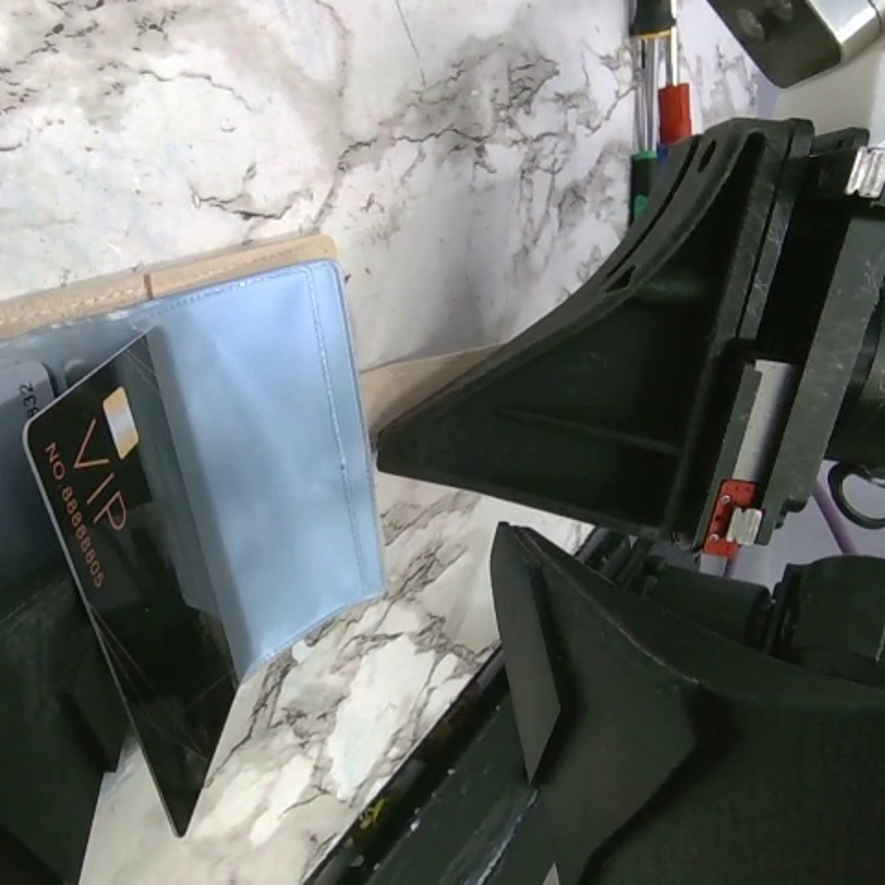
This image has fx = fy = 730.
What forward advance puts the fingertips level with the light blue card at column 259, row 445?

Approx. 31 mm.

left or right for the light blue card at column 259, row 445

It's left for the light blue card at column 259, row 445.

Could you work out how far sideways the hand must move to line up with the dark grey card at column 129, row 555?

I'd say 35 mm to the left.

